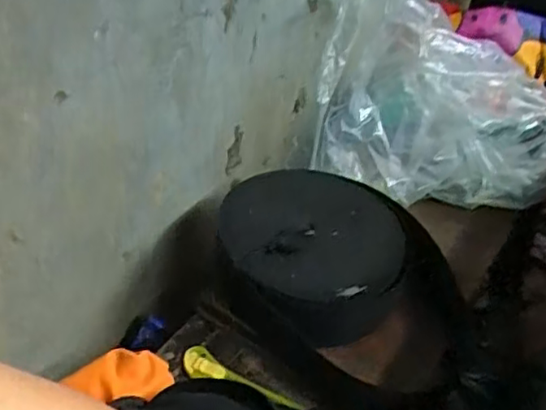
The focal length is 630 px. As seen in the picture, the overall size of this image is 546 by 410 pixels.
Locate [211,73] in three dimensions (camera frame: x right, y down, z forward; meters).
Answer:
(-0.068, -0.146, 0.704)

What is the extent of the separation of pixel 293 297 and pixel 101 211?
21.4 centimetres

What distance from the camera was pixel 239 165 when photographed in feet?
2.742

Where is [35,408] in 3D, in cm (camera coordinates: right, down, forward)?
(-7.9, 6.8, 21.1)

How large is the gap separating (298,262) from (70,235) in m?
0.234

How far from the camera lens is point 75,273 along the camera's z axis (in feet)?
2.102

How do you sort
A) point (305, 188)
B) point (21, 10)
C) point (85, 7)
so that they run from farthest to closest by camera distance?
point (305, 188)
point (85, 7)
point (21, 10)

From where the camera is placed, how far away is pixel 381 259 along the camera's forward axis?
2.254 feet

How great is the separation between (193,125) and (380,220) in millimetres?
239

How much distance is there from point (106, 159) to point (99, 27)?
0.129 meters

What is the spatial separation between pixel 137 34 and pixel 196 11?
0.282 ft

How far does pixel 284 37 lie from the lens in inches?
32.60

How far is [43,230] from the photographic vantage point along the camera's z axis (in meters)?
0.589

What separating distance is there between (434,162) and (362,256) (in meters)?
0.231

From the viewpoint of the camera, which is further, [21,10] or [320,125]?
[320,125]

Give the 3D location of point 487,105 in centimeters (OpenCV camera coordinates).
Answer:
(29.8, -13.9, 88.3)

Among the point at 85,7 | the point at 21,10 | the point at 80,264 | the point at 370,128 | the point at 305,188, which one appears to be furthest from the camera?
the point at 370,128

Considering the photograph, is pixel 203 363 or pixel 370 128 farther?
pixel 370 128

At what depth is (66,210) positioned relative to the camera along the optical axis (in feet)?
1.960

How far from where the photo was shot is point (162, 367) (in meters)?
0.610

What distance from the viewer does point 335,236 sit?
705 millimetres

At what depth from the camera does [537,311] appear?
1412mm

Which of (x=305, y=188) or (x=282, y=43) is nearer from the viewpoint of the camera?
(x=305, y=188)
